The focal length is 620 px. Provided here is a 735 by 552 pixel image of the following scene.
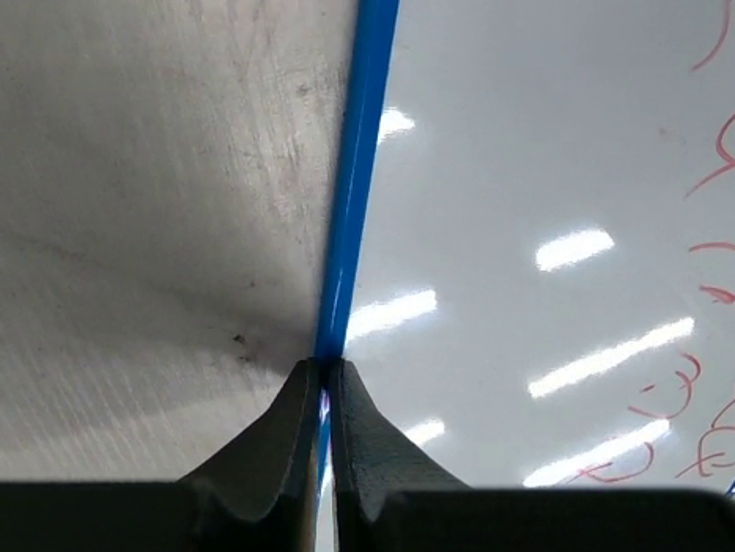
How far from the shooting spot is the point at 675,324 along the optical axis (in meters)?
0.204

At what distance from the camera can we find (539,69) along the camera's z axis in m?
0.134

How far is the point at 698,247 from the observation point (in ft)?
0.610

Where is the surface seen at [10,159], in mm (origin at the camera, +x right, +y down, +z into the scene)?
(-61, -20, 103)

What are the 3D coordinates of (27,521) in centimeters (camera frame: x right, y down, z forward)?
(-1.8, 1.3, 3.1)

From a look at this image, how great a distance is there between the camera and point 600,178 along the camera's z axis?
156 millimetres

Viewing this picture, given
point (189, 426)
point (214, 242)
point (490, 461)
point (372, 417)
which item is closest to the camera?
point (372, 417)

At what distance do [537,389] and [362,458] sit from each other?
118mm

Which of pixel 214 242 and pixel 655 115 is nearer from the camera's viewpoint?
pixel 214 242

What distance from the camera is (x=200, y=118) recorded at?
0.369ft

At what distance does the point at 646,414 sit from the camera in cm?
22.7

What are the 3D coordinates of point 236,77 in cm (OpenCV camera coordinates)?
(-2.4, -3.5, 11.1)

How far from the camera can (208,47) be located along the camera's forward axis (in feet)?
0.350

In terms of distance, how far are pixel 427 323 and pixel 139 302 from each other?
71 mm

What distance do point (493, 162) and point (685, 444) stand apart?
17.1 cm

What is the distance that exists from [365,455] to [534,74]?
88 millimetres

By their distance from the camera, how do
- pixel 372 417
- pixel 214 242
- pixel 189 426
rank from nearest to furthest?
pixel 372 417 < pixel 214 242 < pixel 189 426

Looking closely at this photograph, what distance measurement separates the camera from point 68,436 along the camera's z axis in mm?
137

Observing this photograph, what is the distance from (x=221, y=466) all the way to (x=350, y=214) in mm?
67

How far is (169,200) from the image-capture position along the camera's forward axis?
118 mm

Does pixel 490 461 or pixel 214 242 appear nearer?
pixel 214 242

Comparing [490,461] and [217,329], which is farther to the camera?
[490,461]

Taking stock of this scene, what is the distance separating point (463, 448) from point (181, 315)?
10.5cm
